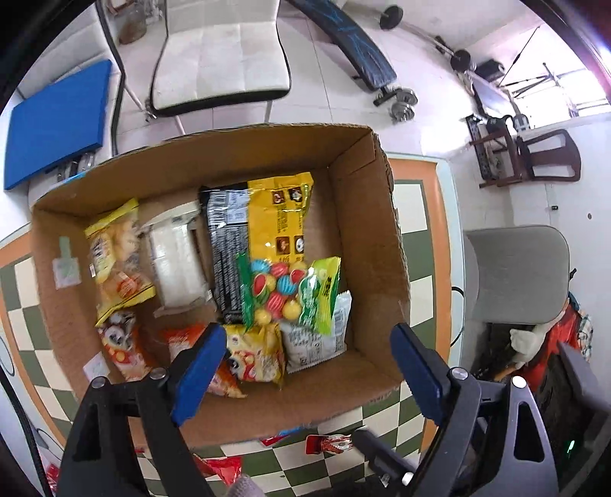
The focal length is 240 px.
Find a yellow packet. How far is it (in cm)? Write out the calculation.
Pixel: (278, 200)
Opposite edges: (247, 217), (303, 218)
Span in pixels = sqrt((303 - 247)^2 + (218 - 217)^2) = 56 px
Physical span ≈ 5.6 cm
Depth = focal length * physical span / span in pixels = 240 * 5.6 / 56 = 24.0 cm
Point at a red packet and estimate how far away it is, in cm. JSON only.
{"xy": [317, 444], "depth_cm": 30.6}
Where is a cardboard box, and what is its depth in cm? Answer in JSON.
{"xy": [351, 221], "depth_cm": 26.0}
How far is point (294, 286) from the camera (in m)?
0.21
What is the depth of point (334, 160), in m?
0.25
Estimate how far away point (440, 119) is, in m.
1.41
